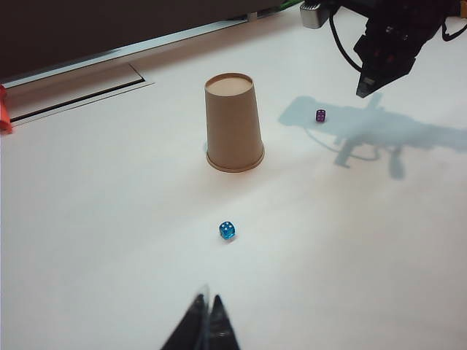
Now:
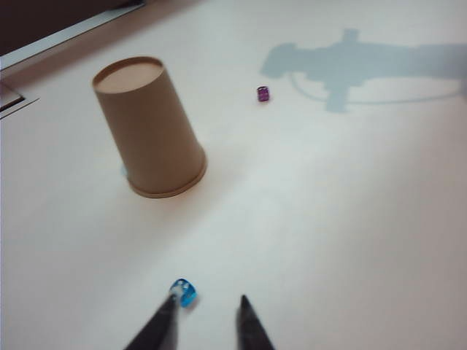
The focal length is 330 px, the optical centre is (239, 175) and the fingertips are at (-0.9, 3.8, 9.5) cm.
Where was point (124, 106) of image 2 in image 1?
[220, 105]
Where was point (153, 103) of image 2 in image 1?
[239, 107]
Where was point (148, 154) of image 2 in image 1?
[226, 140]
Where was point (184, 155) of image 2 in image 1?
[249, 146]
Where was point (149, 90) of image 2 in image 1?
[240, 98]
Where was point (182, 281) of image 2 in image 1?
[228, 223]
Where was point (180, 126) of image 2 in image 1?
[252, 127]
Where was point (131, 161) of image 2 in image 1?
[213, 143]
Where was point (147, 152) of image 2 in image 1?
[226, 138]
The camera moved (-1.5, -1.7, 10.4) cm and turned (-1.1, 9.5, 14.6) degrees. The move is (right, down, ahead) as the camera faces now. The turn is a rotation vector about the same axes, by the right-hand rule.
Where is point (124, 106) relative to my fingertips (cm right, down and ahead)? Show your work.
Match in image 1: (220, 105)
Lens distortion: small
Without the rotation = (220, 105) rotated by (1.1, -9.5, -14.6) degrees = (146, 111)
Shift in x = 146 - 124 = 22 px
Pixels from centre = 146 - 239 = -93 px
Depth = (focal length · move right - pixels from centre · move ahead) / shift = (330 · (-1.5) - (-93) · 10.4) / 22 = (-495 - (-967.2)) / 22 = 472.2 / 22 = 21.5 cm
Right of the camera = (x - centre x) · depth / focal length = (124 - 239) · 21.5 / 330 = -7.5 cm
Down from the camera = (y - centre y) · depth / focal length = (106 - 175) · 21.5 / 330 = -4.5 cm
Offset = (right, down, depth) - fingertips = (-7.5, -4.5, 21.5) - (-0.9, 3.8, 9.5) = (-6.6, -8.3, 12.0) cm
Between the fingers? no
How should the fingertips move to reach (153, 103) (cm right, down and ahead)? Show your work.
Match in image 1: (239, 107)
Lens distortion: small, but the point shifts too little to triangulate reliably
Depth by eye ≈ 22.8 cm
Right of the camera = (x - centre x) · depth / focal length = (153 - 239) · 22.8 / 330 = -5.9 cm
Down from the camera = (y - centre y) · depth / focal length = (103 - 175) · 22.8 / 330 = -5.0 cm
Offset = (right, down, depth) - fingertips = (-5.9, -5.0, 22.8) - (-0.9, 3.8, 9.5) = (-5.0, -8.8, 13.3) cm
Between the fingers? no
